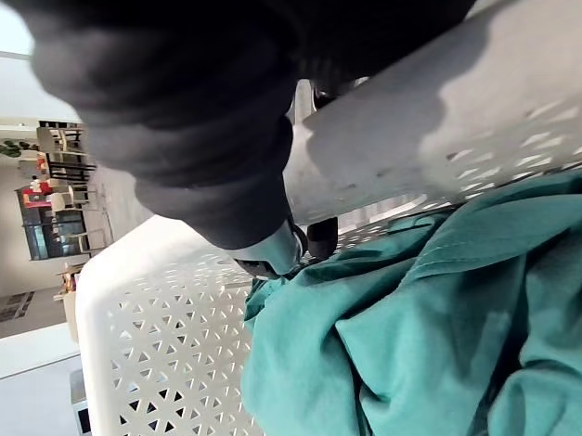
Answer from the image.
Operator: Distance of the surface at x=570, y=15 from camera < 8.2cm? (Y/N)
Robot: Y.
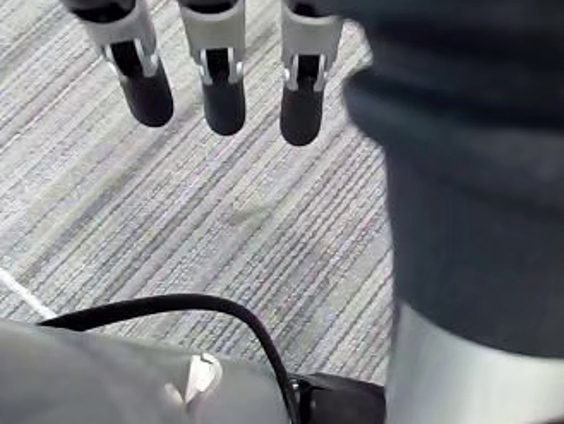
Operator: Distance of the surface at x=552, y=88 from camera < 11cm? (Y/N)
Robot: Y.
